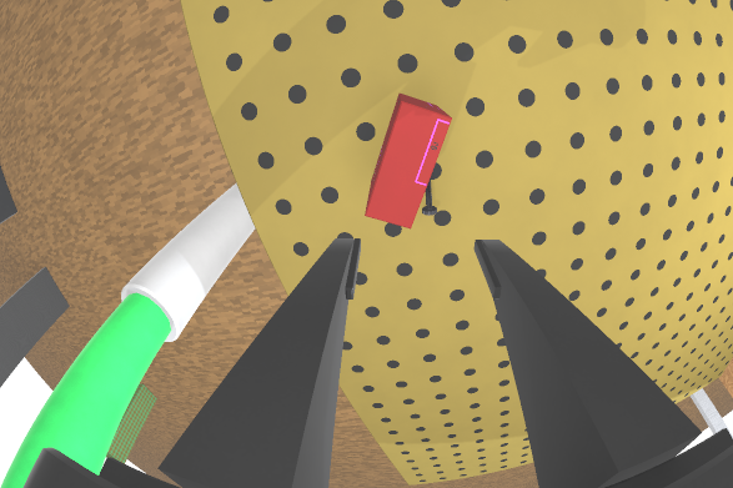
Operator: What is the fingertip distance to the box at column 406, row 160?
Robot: Distance is 0.075 m.
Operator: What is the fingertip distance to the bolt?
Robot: Distance is 0.142 m.
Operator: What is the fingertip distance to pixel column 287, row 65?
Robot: Distance is 0.179 m.
